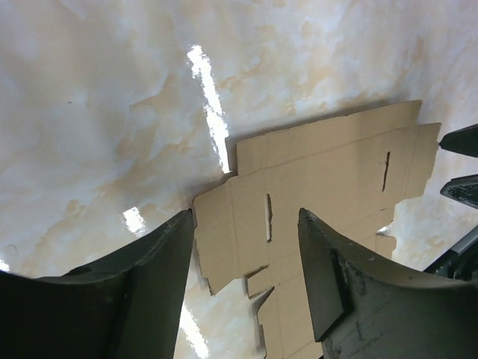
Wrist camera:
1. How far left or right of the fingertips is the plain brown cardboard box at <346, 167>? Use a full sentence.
Relative to the jaws, the side-to-side position of the plain brown cardboard box at <346, 167> is 8 cm to the right.
